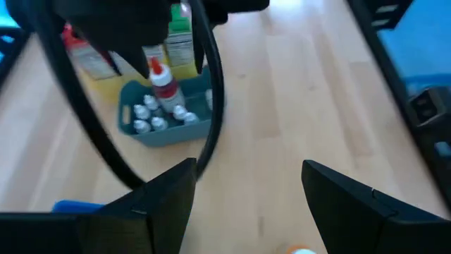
Can I get the width of the red-capped bottle? 34 mm or so.
Report the longest visible dimension of the red-capped bottle. close to 75 mm
